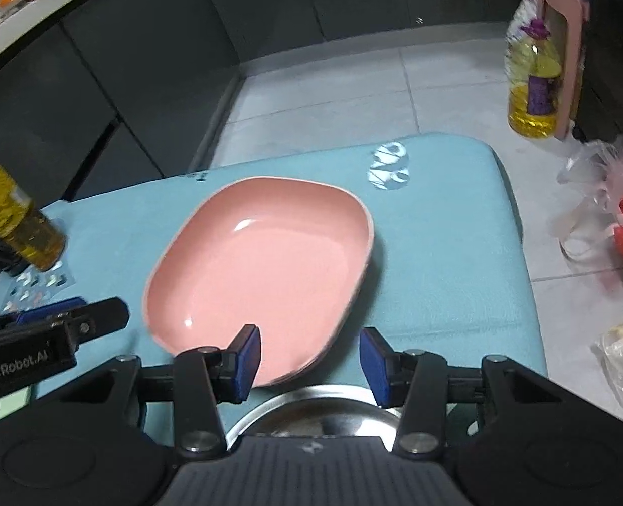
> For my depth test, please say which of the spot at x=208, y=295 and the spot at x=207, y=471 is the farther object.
It's the spot at x=208, y=295.
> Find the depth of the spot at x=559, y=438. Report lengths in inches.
2.0 inches.
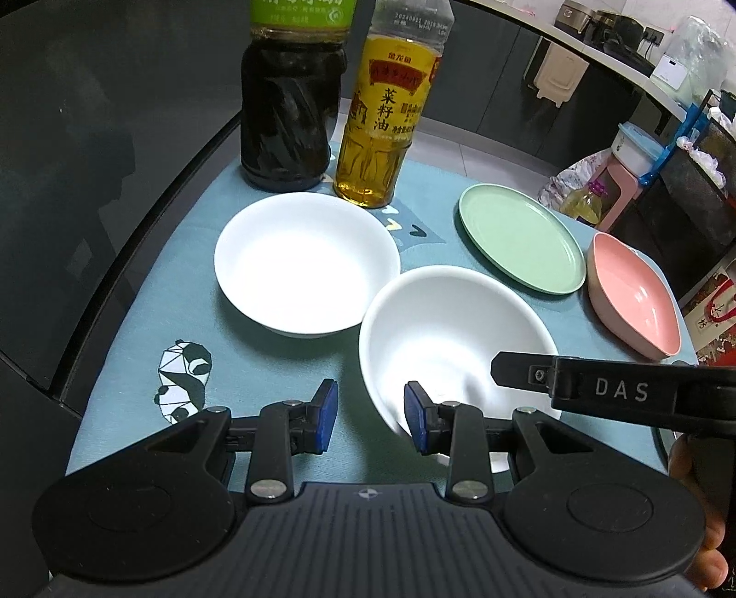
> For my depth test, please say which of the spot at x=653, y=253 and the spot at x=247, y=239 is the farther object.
It's the spot at x=653, y=253.
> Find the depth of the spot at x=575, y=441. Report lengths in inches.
2.9 inches.
